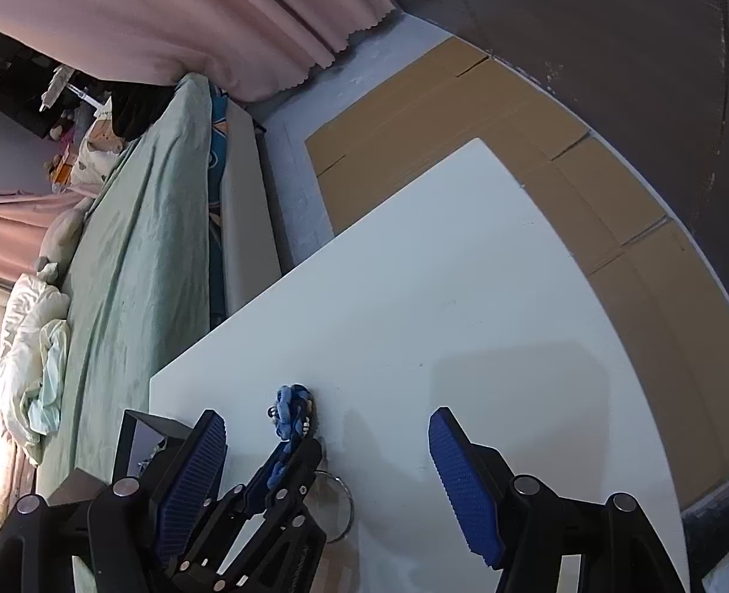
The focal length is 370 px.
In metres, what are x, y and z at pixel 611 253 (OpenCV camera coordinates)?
(0.460, -0.086, 0.562)

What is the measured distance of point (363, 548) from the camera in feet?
0.599

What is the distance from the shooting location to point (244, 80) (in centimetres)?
134.3

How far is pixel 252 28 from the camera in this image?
1116 millimetres

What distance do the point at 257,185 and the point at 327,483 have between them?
1.010 m

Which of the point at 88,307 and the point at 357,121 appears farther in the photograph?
the point at 357,121

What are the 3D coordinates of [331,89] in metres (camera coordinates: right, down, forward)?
(-0.114, -0.847, 1.317)

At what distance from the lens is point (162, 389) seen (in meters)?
0.374

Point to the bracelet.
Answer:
(291,409)

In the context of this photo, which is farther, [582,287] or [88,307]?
[88,307]

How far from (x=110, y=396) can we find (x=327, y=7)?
1.505 metres

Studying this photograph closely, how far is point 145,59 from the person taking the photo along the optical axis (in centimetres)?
98.6

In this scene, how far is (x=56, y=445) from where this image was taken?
2.234ft

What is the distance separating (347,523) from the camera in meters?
0.196

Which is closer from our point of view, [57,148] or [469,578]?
[469,578]

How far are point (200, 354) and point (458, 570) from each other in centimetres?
31.3

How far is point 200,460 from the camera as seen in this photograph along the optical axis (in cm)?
8.6

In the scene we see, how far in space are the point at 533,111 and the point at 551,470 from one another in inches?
34.35
